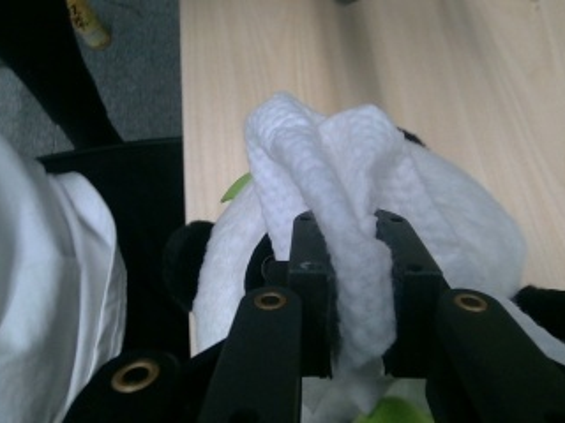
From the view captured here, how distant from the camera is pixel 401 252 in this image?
0.259ft

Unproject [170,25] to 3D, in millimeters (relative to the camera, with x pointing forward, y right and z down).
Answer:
(1118, -319, -534)

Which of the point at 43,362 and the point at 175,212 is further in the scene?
the point at 175,212

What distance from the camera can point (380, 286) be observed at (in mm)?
78

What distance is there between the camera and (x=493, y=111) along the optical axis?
24.4 centimetres

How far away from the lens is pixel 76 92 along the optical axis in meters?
0.425

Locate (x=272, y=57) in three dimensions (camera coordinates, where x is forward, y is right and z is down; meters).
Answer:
(0.270, -0.006, -0.108)

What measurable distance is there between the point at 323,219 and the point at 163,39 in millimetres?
1178

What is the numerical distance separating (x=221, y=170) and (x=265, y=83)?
69 millimetres

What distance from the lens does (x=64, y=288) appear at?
26.7cm

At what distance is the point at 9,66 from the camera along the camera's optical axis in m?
0.384

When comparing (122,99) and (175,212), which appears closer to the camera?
(175,212)

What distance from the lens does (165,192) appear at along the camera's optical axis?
36.0 centimetres

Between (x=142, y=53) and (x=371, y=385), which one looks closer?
(x=371, y=385)

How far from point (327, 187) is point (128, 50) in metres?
1.193

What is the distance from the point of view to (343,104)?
0.253m

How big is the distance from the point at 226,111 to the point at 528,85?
0.205m
